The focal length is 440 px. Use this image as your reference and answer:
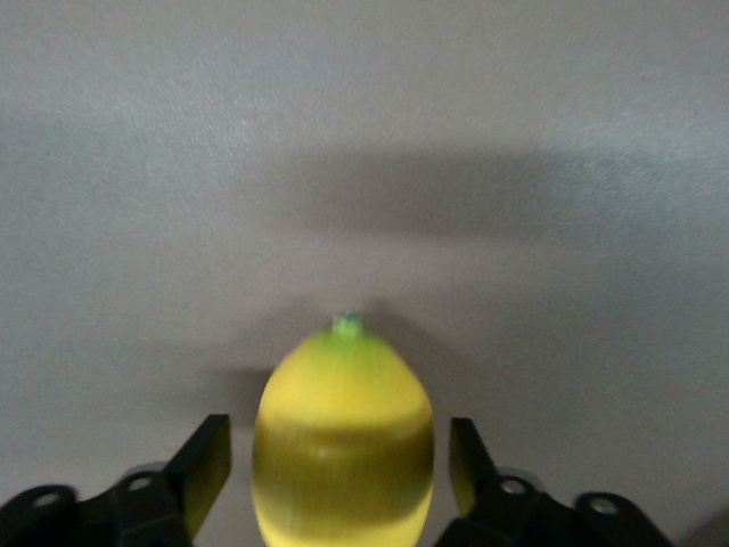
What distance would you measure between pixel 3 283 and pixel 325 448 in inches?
5.55

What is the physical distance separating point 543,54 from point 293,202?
0.331 feet

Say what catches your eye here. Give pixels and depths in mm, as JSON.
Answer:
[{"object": "lemon", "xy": [343, 438], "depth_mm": 127}]

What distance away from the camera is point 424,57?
0.150 metres

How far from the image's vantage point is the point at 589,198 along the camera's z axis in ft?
0.533

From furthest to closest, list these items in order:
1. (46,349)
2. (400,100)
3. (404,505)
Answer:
(46,349)
(400,100)
(404,505)

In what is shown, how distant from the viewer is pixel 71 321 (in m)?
0.171

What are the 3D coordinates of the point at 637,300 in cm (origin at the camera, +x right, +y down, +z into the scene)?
(10.6, 0.9, 17.2)

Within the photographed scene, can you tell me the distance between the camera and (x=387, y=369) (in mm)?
143

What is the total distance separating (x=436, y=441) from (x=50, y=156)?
0.602 feet

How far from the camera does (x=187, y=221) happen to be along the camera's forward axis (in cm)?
16.2

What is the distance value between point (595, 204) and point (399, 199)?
0.073 m

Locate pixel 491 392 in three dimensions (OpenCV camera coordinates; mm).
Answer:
(51, 47, 181)

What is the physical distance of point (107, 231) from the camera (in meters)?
0.163

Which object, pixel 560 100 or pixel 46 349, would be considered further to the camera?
pixel 46 349

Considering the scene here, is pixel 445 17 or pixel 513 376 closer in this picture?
pixel 445 17

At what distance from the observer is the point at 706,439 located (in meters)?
0.188

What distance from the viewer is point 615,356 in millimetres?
178
